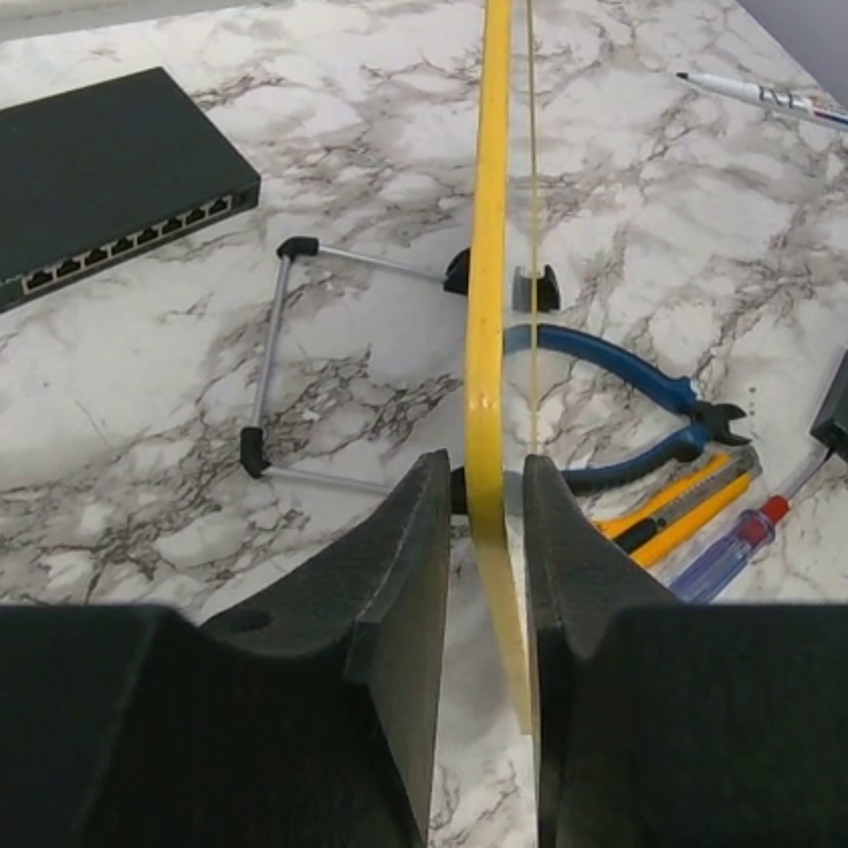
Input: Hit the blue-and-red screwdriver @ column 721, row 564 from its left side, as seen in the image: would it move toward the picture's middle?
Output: no
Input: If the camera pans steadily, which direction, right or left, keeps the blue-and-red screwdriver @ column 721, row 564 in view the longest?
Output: right
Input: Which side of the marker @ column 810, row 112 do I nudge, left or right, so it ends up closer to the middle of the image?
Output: right
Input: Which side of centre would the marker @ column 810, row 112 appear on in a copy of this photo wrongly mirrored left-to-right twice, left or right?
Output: right
